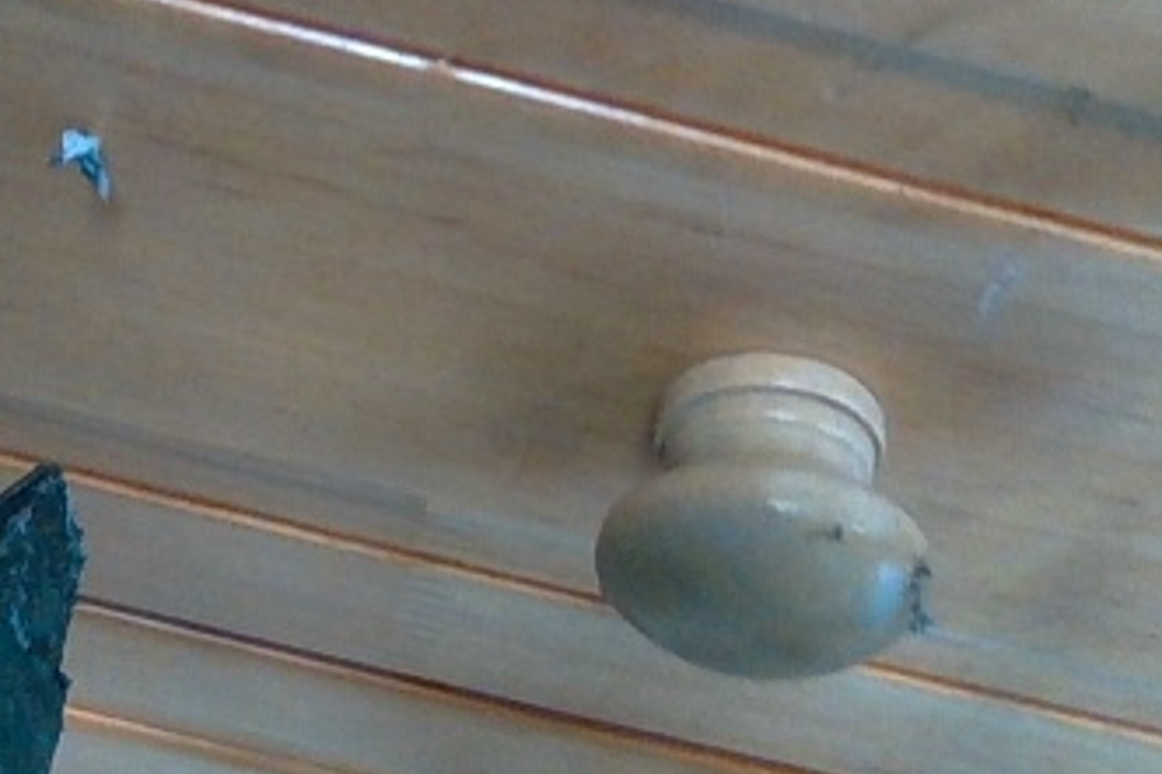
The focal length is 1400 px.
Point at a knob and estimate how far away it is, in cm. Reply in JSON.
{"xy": [764, 558], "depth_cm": 10.1}
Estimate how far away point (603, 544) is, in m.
0.109
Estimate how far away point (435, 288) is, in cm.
11.1
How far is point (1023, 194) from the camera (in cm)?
9.4
